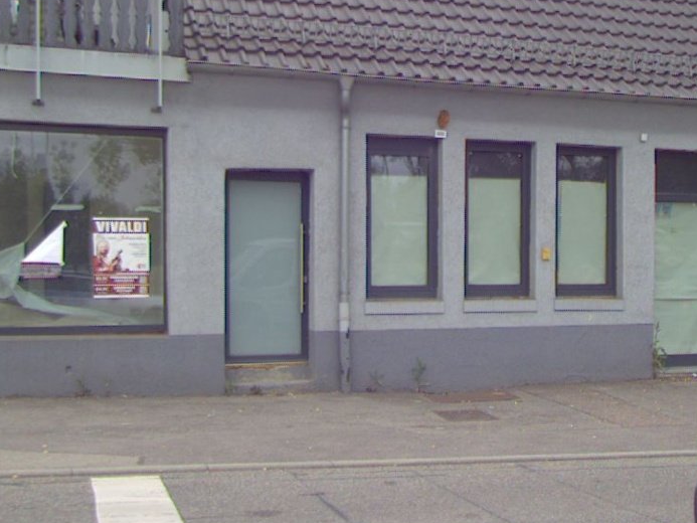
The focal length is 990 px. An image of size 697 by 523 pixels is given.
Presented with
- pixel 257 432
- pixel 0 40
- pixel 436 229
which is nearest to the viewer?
pixel 257 432

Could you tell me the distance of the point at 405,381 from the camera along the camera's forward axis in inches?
462

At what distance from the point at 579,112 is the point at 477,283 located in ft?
8.06

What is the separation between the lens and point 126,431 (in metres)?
8.41

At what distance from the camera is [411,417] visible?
9.41 m

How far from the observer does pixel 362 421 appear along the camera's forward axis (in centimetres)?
913

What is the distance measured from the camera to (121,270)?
1095 centimetres

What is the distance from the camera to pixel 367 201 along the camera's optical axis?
11.9 meters

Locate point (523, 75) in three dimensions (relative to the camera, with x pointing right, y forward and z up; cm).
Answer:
(211, 1189, 215)

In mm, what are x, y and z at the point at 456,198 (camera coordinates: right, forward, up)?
(1332, 12107, 738)

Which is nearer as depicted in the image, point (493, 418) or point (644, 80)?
point (493, 418)

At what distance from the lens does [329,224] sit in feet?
37.7

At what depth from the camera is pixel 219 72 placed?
10931 millimetres

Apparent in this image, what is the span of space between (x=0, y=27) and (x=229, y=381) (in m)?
4.30

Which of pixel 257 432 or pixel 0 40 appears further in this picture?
pixel 0 40

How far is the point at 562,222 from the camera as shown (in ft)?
41.5

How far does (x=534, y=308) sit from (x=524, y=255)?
65 centimetres

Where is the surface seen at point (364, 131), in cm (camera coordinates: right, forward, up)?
(20, 1184, 149)

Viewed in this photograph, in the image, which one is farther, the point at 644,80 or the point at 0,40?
the point at 644,80

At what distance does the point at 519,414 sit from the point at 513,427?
706 millimetres

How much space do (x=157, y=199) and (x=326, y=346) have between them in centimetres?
250

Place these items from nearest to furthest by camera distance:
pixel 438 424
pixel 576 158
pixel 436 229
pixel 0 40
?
pixel 438 424, pixel 0 40, pixel 436 229, pixel 576 158

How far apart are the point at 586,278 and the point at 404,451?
550 cm
